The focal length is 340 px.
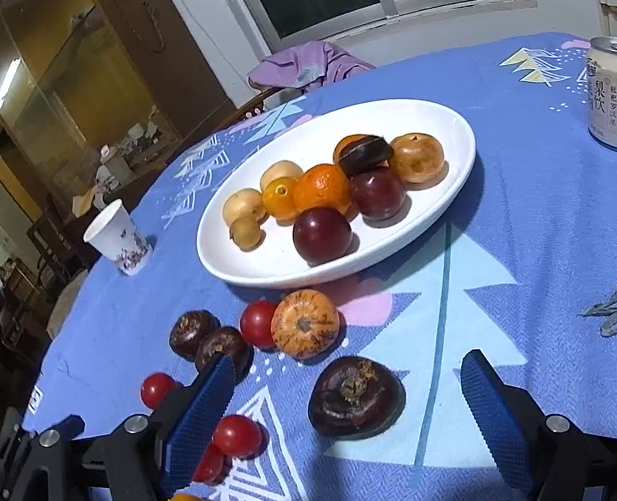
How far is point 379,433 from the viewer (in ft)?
0.487

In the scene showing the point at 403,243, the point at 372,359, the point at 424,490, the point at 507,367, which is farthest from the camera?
the point at 403,243

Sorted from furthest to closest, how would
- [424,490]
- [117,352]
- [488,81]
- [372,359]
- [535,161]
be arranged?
[488,81]
[117,352]
[535,161]
[372,359]
[424,490]

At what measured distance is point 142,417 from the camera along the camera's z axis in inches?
2.95

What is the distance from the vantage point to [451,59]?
0.437 m

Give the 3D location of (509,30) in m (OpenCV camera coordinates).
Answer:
(0.728, -0.861, 0.921)

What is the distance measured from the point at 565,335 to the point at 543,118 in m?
0.239

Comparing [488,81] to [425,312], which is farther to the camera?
[488,81]

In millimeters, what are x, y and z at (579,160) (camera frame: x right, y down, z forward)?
(215, -77, 202)

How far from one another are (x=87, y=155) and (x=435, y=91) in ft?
6.577

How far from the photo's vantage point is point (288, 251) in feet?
0.890

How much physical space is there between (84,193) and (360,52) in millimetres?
1621

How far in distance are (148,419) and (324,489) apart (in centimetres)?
11.0

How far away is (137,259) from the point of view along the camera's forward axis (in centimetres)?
41.1

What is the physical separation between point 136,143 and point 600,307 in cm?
188.7

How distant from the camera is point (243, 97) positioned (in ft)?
4.787

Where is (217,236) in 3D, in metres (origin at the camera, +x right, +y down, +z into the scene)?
(-0.085, -0.013, 0.309)

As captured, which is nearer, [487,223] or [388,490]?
[388,490]

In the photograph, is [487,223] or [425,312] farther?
[487,223]

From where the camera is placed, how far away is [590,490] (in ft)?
0.249

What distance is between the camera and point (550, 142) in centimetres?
23.1

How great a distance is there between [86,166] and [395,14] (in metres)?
1.819

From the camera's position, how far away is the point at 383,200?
0.223 m
